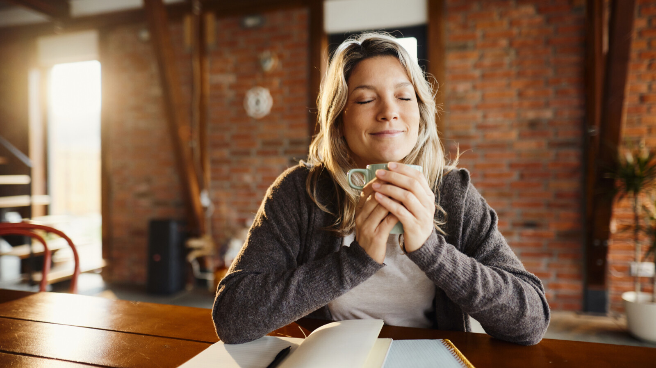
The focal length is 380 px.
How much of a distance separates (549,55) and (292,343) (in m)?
3.32

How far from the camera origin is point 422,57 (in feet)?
11.6

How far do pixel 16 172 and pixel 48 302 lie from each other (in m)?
4.52

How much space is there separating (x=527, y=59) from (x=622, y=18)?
2.40ft

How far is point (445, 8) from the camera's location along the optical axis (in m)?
3.37

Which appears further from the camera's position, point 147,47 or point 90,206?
point 90,206

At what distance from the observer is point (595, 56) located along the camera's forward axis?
9.72 feet

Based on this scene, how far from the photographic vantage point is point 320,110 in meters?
1.31

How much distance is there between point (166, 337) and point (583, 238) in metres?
3.38

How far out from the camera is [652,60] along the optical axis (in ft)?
9.86

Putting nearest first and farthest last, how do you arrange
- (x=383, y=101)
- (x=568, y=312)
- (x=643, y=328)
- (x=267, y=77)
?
(x=383, y=101), (x=643, y=328), (x=568, y=312), (x=267, y=77)

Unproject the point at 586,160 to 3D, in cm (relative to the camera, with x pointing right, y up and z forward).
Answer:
(211, 19, 312)

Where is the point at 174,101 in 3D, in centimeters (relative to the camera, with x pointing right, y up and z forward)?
(-148, 80, 367)

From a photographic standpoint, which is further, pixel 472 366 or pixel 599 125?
pixel 599 125

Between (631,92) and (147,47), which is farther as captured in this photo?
(147,47)

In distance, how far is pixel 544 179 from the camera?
321 centimetres

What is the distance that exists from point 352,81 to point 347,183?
12.0 inches

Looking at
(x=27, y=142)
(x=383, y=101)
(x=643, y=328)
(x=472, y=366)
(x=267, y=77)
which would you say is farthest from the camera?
(x=27, y=142)

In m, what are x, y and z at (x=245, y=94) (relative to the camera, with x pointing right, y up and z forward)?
(-0.84, 0.91, 3.89)

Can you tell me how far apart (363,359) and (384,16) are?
11.4ft

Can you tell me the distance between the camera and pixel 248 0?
379 cm

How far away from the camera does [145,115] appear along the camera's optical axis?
13.8 feet

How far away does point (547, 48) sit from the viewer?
10.4ft
